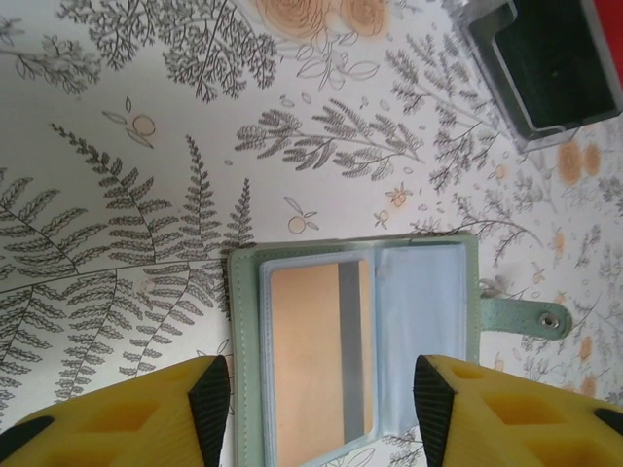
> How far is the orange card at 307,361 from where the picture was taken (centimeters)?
That's 16.6 cm.
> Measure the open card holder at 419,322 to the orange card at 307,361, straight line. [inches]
Close to 2.8 in.
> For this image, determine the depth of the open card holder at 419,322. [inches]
Roughly 8.1 in.
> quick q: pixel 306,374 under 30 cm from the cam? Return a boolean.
true
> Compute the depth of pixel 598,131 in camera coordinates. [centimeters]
Close to 33.1 cm.
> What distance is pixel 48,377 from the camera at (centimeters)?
Looks like 12.4 cm.
